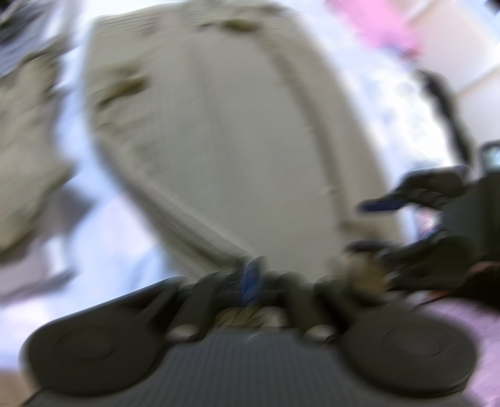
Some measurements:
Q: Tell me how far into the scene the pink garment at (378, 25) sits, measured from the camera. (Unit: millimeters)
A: 614 mm
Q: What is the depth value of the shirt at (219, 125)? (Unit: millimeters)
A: 278 mm
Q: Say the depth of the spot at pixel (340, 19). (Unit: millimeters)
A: 620 mm
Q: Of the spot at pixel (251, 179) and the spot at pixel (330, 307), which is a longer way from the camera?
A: The spot at pixel (251, 179)
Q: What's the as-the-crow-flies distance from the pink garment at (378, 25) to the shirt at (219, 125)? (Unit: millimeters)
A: 882 mm
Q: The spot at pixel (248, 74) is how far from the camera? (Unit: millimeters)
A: 323 mm
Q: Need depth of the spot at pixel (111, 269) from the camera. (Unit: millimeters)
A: 195 mm
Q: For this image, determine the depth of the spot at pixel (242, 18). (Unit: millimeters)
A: 375 mm
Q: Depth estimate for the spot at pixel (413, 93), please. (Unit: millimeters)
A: 452 mm
